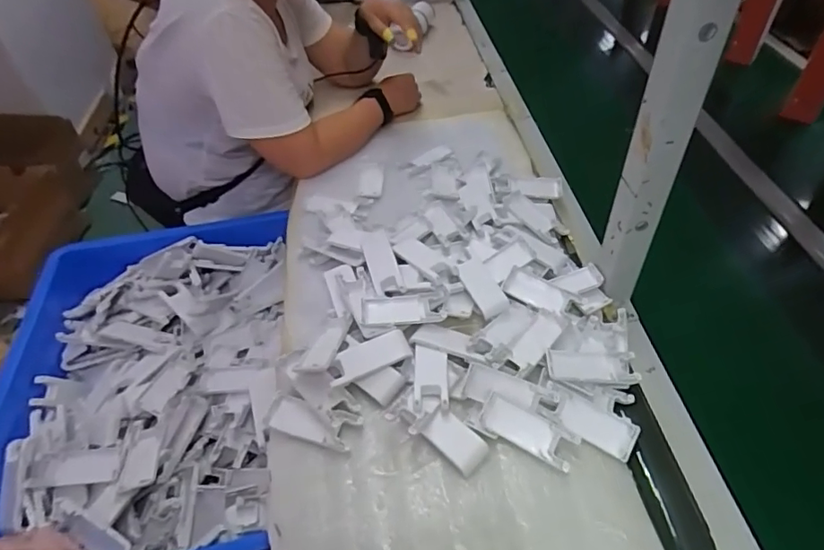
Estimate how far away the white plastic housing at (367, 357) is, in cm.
59.4
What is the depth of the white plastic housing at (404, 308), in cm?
63.9
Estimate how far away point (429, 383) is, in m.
0.575
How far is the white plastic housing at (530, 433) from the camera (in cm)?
55.2
